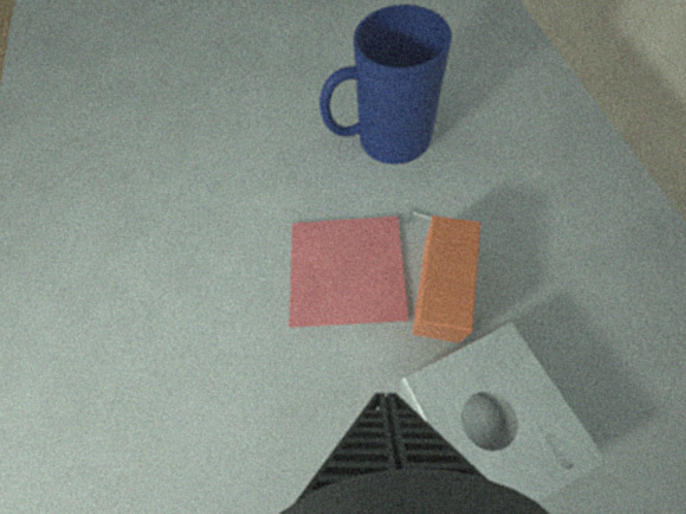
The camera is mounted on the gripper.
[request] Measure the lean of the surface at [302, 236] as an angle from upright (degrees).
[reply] Roughly 90°
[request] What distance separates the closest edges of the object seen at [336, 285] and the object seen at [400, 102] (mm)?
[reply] Roughly 64 mm
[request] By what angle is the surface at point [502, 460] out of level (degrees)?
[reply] Roughly 0°
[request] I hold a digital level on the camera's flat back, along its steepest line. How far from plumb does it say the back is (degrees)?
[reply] Roughly 64°
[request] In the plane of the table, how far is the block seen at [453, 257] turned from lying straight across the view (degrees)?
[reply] Roughly 78°
